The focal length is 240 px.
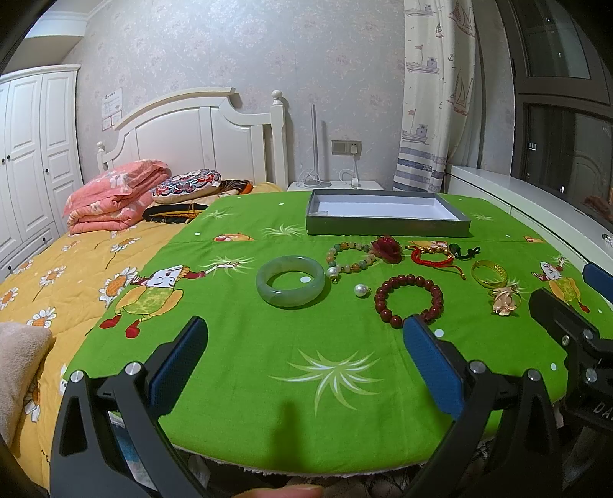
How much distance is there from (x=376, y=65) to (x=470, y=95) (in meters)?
0.658

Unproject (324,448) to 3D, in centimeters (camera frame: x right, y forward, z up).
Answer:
(1.2, 11.4, -12.8)

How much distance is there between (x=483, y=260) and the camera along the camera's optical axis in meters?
0.275

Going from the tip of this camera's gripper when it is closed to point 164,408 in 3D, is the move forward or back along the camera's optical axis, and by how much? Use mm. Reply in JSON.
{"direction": "back", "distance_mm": 71}

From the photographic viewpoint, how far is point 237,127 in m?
1.202

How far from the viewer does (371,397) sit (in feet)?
0.479

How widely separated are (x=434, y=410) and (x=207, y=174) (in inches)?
47.07

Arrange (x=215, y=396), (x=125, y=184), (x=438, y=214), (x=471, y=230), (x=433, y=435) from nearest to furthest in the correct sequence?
(x=433, y=435) < (x=215, y=396) < (x=471, y=230) < (x=438, y=214) < (x=125, y=184)

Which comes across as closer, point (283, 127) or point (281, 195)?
point (281, 195)

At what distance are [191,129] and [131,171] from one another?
0.456 metres

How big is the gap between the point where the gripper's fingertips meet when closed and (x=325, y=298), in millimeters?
121

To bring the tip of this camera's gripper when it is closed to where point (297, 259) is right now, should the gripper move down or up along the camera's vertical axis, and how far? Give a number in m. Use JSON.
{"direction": "up", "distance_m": 0.025}

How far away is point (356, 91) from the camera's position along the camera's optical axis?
110.1 centimetres

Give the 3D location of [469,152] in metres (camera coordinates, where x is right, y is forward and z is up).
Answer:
(0.692, 0.760, 0.421)

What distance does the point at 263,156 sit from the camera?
4.213ft

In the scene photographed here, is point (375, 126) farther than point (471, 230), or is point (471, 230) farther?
point (375, 126)

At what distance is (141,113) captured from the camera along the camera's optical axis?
43.80 inches

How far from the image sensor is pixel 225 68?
41.12 inches

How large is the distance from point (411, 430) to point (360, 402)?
1.79 inches

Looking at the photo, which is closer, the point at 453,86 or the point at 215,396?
the point at 215,396

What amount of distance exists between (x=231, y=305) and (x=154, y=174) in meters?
1.388

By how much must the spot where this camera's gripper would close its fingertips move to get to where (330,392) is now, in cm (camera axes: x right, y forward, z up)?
(1.9, 2.3, -7.0)

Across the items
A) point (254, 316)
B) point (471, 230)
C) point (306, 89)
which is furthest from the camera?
point (306, 89)

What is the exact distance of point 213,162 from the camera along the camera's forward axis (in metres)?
1.313

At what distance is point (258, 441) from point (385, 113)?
1.479 metres

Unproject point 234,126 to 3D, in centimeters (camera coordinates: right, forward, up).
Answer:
(-41.7, 119.9, 73.3)

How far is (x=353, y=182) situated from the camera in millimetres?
1208
